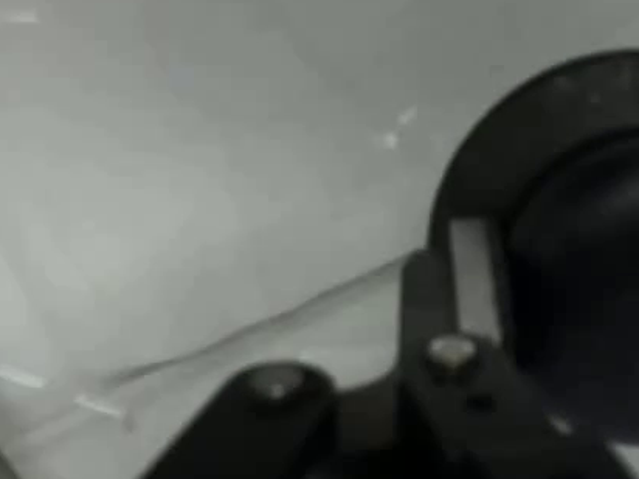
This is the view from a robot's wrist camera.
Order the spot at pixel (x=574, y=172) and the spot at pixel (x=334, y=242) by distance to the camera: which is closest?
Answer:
The spot at pixel (x=574, y=172).
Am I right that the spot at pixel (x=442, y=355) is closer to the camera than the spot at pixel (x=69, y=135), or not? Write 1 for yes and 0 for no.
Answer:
1
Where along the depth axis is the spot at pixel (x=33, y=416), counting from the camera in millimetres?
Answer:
242 millimeters.
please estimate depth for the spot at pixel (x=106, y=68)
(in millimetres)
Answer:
215 millimeters.
